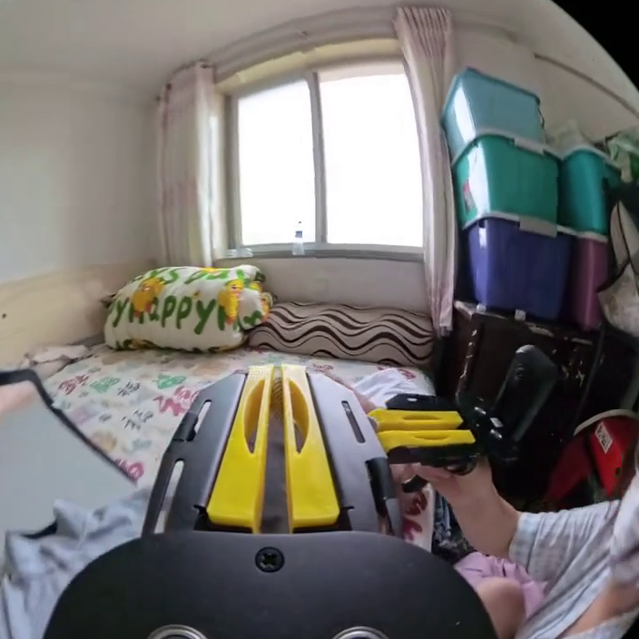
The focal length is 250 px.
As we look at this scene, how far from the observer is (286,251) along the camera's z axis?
175.0cm

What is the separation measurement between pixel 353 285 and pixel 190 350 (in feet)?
3.48

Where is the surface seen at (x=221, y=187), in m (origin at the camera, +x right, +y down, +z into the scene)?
(-0.750, -1.111, 1.866)

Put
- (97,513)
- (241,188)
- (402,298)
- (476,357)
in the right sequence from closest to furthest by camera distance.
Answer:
(97,513) < (476,357) < (402,298) < (241,188)

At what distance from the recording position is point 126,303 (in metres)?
1.28

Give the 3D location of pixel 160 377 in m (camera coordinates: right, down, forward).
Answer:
(-0.734, 0.251, 1.005)

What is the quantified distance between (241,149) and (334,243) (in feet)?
3.82

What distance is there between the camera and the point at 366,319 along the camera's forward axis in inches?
54.34

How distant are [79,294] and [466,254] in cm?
253.3

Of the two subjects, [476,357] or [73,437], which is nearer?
[73,437]

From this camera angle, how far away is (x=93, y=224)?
4.932ft

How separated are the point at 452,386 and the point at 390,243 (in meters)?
1.01

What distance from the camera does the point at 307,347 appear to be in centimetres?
135.1

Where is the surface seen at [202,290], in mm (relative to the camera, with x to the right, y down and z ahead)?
(-622, -169, 1285)

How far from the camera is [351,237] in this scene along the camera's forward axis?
1.74 meters

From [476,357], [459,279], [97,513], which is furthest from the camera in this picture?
[459,279]

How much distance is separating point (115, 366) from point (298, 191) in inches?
66.05

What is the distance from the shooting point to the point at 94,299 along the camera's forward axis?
152.5 centimetres

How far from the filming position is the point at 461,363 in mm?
958

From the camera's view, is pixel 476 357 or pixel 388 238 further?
pixel 388 238

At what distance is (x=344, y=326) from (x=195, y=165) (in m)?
1.61

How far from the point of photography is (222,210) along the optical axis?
191.1cm
